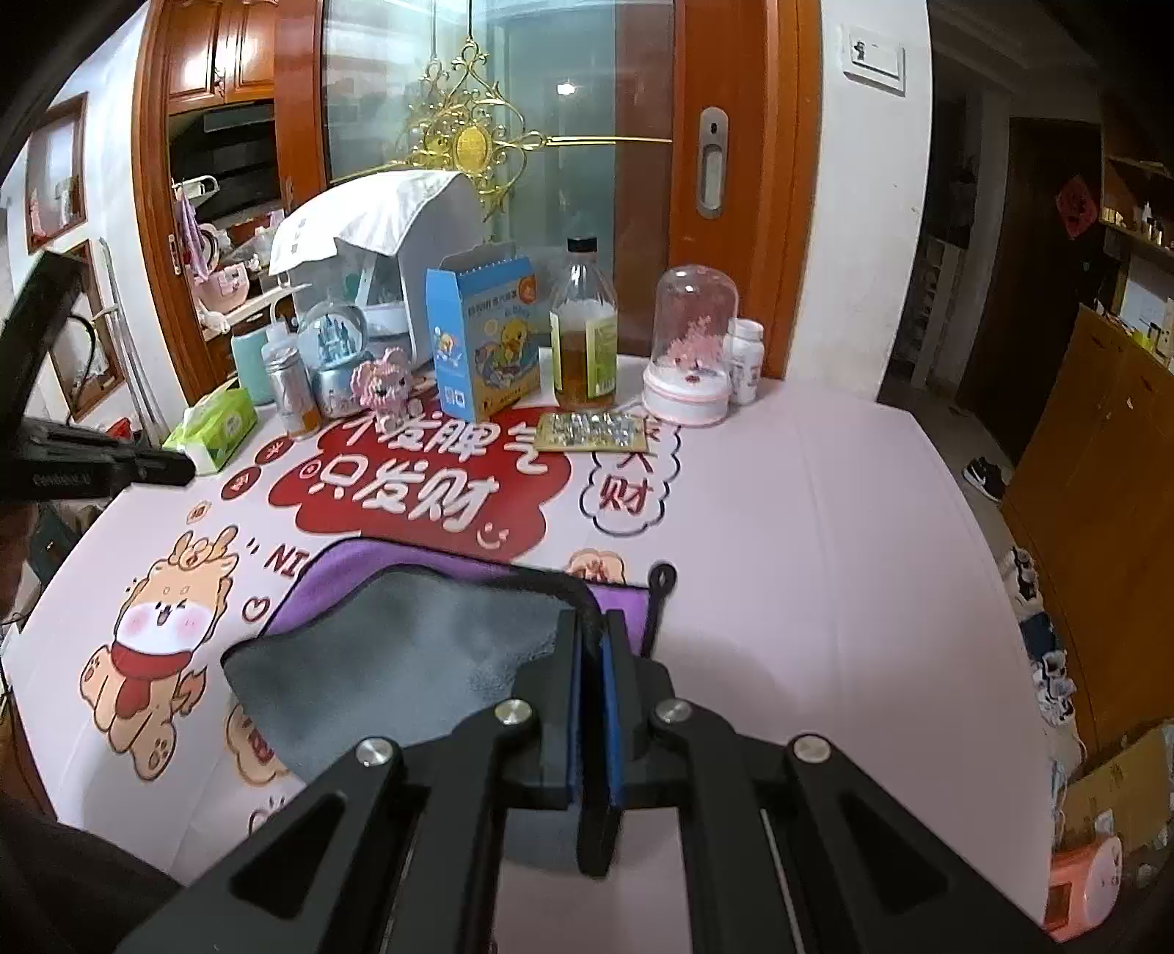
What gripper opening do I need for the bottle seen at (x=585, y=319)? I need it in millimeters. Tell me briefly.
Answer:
Something like 71 millimetres.
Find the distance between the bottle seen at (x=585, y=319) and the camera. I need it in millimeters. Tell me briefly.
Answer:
That's 438 millimetres.
